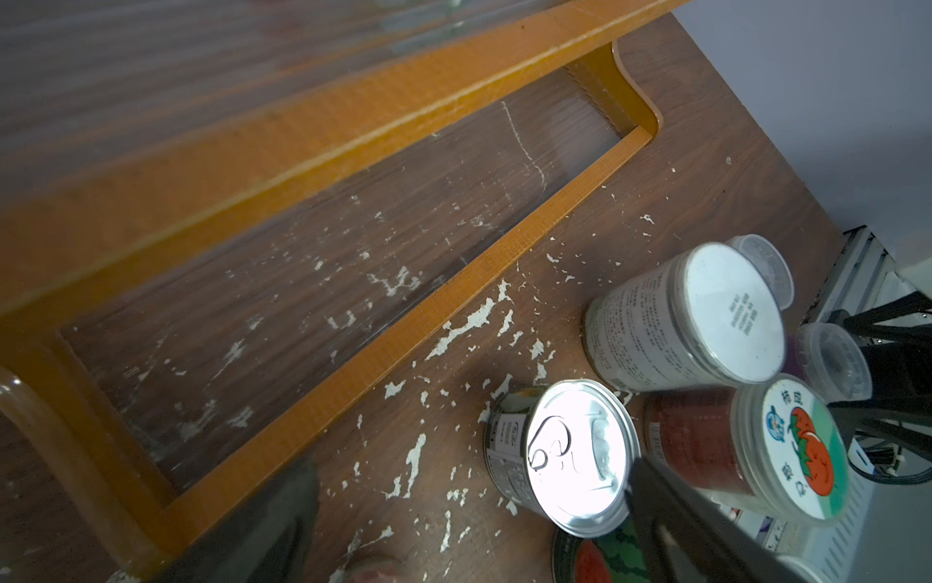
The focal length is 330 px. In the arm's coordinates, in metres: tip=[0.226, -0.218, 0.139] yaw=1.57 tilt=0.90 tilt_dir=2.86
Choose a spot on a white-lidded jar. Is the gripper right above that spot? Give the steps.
White-lidded jar: at (687, 326)
Spot straight below the gripper: (405, 450)
Error right in the picture ≈ 0.147 m
Error up in the picture ≈ 0.062 m
Picture right, in the arm's axes = (cos(yaw), sin(yaw)) = (cos(1.57), sin(1.57)) = (0.001, 1.000)
Picture up, in the arm's axes = (-sin(yaw), cos(yaw)) = (-1.000, 0.001)
Move = error right × picture right + error up × picture up = 0.147 × (0.001, 1.000) + 0.062 × (-1.000, 0.001) = (-0.062, 0.147) m
Goal = tip + move = (0.226, -0.218) + (-0.062, 0.147) = (0.164, -0.071) m
Distance to move = √((-0.062)² + 0.147²) = 0.160 m
Lined up (within 0.02 m)? 0.160 ≥ 0.02, so no
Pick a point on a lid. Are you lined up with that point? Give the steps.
Lid: at (584, 450)
Spot straight below the gripper: (405, 450)
Error right in the picture ≈ 0.091 m
Error up in the picture ≈ 0.000 m
Picture right, in the arm's axes = (cos(yaw), sin(yaw)) = (cos(1.57), sin(1.57)) = (0.001, 1.000)
Picture up, in the arm's axes = (-sin(yaw), cos(yaw)) = (-1.000, 0.001)
Move = error right × picture right + error up × picture up = 0.091 × (0.001, 1.000) + 0.000 × (-1.000, 0.001) = (0.000, 0.091) m
Goal = tip + move = (0.226, -0.218) + (0.000, 0.091) = (0.226, -0.127) m
Distance to move = √(0.000² + 0.091²) = 0.091 m
Lined up (within 0.02 m)? 0.091 ≥ 0.02, so no
